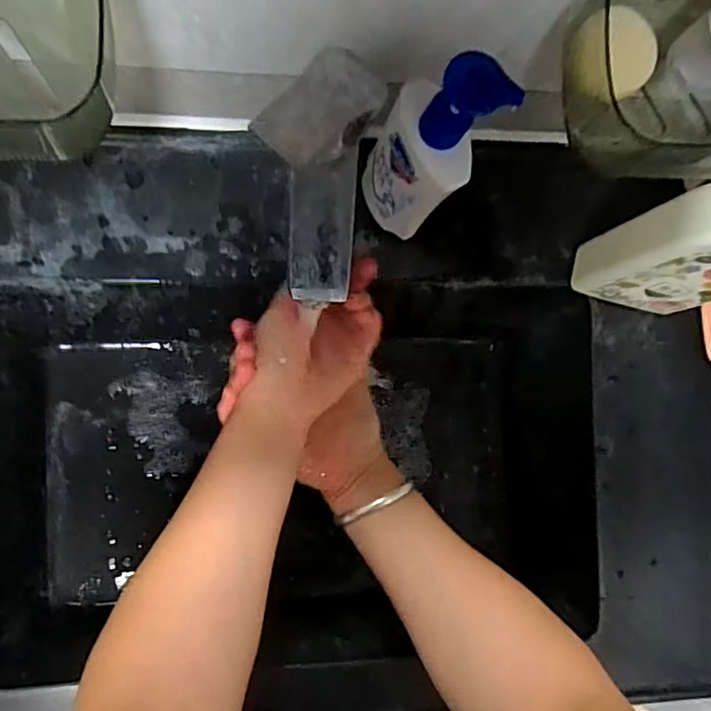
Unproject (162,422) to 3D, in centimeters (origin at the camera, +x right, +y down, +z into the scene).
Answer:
(-19.8, 7.1, 57.2)

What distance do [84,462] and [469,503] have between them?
1.315 ft

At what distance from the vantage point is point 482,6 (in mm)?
411

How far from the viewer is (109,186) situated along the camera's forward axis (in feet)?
1.570

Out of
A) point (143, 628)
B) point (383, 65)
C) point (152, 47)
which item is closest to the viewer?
point (143, 628)

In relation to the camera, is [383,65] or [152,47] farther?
[383,65]

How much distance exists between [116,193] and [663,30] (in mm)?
394

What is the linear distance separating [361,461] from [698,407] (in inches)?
13.76

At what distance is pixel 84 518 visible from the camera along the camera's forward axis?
1.786ft

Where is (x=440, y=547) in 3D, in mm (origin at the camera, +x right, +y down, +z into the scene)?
(53, 129, 382)

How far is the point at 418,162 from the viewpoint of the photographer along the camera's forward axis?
1.414ft

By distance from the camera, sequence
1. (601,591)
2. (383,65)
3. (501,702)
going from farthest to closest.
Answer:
(601,591) > (383,65) > (501,702)

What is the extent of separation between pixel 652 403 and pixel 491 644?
318 mm

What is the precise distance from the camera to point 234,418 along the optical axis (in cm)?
38.4

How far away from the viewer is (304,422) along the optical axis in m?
0.398

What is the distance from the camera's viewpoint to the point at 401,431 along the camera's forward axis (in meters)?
0.629

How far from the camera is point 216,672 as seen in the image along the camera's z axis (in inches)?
11.03

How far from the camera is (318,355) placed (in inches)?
16.06

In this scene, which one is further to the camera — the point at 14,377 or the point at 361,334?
the point at 14,377

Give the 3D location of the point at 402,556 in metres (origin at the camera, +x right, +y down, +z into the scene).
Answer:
(0.029, 0.137, 0.385)

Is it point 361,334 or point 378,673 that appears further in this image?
point 378,673

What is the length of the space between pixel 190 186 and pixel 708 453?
0.520 metres

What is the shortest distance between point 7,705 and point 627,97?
2.028 ft
